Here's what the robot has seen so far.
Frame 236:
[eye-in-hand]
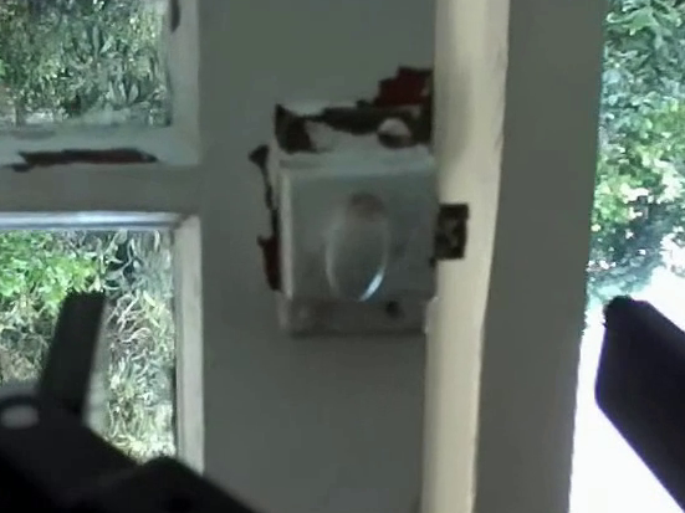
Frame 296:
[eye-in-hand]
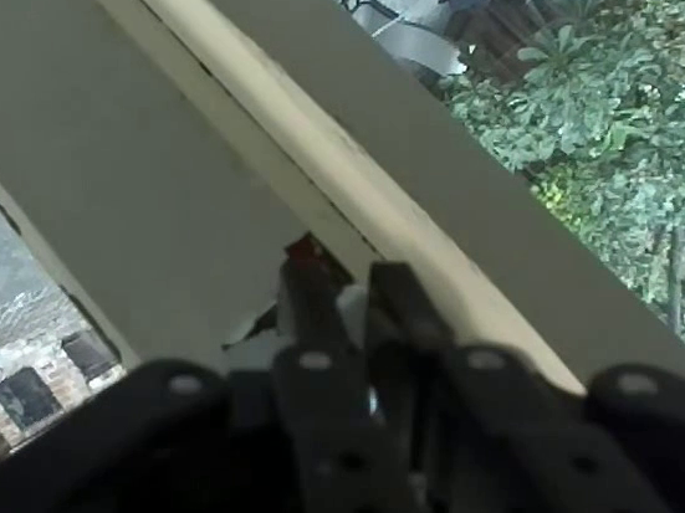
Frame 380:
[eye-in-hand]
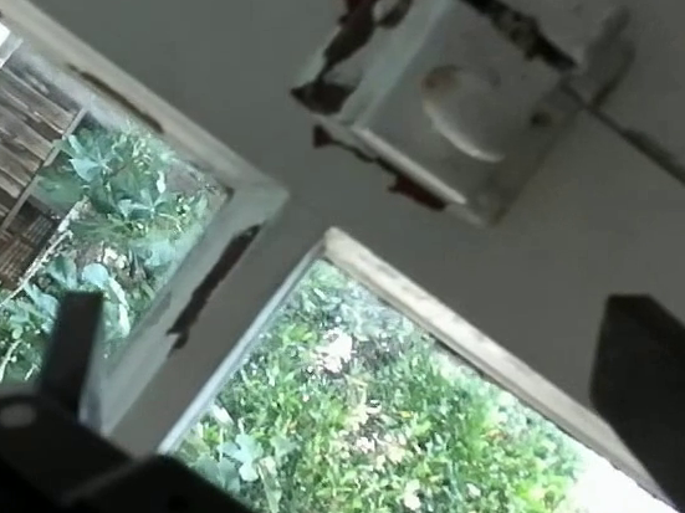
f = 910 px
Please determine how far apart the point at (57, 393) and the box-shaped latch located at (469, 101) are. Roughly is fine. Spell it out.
ninety-three millimetres

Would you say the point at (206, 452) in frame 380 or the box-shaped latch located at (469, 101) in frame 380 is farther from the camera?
the point at (206, 452) in frame 380

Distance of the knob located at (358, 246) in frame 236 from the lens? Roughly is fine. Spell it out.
one hundred sixty-three millimetres

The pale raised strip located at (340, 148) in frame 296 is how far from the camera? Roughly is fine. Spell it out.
three hundred seventeen millimetres

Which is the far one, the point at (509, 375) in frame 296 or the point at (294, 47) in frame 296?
the point at (294, 47) in frame 296

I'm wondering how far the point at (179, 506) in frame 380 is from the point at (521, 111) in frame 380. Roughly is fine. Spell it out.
one hundred ten millimetres

